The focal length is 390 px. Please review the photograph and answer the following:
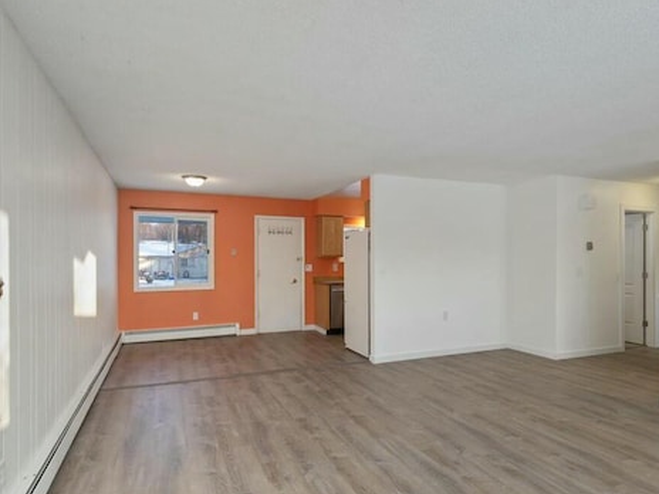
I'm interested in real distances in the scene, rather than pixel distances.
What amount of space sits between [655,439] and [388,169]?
3.60 m

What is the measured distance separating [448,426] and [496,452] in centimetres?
48

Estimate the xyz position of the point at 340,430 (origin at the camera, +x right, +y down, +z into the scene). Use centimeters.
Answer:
(8, 144, 298)

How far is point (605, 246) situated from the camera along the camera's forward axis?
5.50 m

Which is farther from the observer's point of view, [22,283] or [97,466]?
[97,466]

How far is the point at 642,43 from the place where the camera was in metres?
2.07

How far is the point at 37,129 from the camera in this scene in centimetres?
234

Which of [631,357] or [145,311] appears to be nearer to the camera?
[631,357]

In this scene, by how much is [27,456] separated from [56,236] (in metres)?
1.38

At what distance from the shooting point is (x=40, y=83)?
239cm

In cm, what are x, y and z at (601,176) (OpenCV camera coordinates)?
(362, -92, 528)

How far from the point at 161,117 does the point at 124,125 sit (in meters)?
0.45

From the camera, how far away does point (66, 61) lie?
231 cm

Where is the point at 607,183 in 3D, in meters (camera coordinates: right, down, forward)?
(3.89, -0.87, 5.54)

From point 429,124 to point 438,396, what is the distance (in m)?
2.53

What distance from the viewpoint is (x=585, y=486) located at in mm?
2215

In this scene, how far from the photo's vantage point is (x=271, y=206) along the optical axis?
23.7 ft

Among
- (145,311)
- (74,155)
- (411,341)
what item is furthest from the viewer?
(145,311)

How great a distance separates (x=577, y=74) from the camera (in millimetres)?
2407

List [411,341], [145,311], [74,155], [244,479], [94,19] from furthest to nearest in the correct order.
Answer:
[145,311]
[411,341]
[74,155]
[244,479]
[94,19]

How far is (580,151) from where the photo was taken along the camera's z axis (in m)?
4.08

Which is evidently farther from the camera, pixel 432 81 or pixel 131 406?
pixel 131 406

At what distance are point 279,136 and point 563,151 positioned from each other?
2.90 metres
